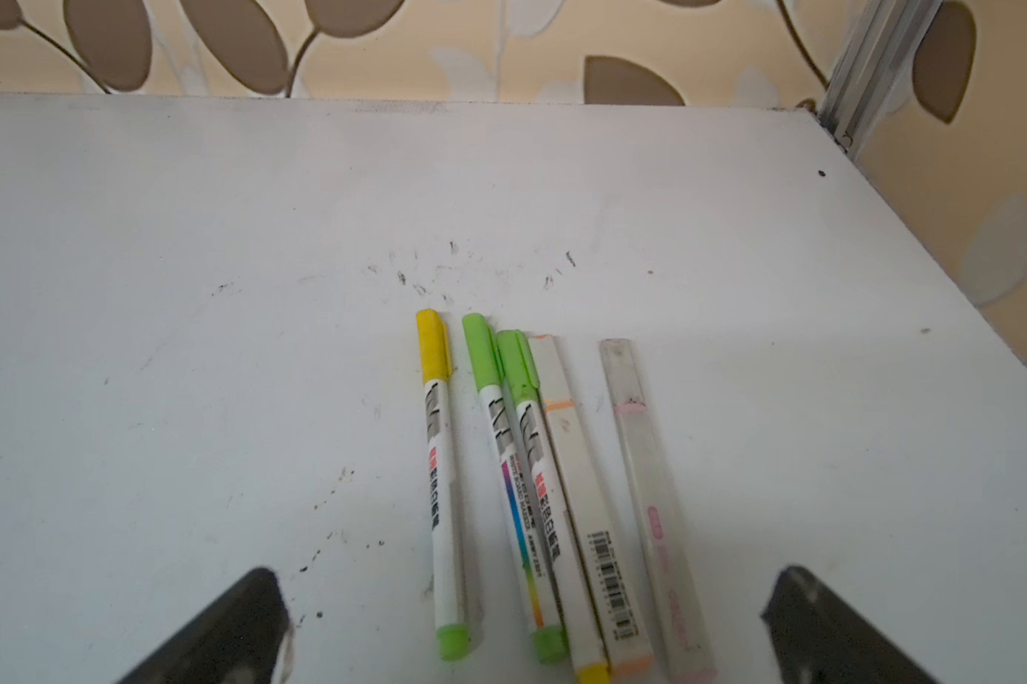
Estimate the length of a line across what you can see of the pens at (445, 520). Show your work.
Actual span ≈ 14.0 cm
Edges: (429, 309), (456, 660)
Apparent span = sqrt((456 - 429)^2 + (660 - 309)^2) = 352 px
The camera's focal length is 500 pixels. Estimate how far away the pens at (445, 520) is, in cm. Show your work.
Depth = focal length * actual span / apparent span = 500 * 14.0 / 352 = 19.9 cm
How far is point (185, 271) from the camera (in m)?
0.280
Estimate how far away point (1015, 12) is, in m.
0.330
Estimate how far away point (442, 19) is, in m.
0.422
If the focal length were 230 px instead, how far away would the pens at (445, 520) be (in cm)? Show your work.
Depth = focal length * actual span / apparent span = 230 * 14.0 / 352 = 9.1 cm
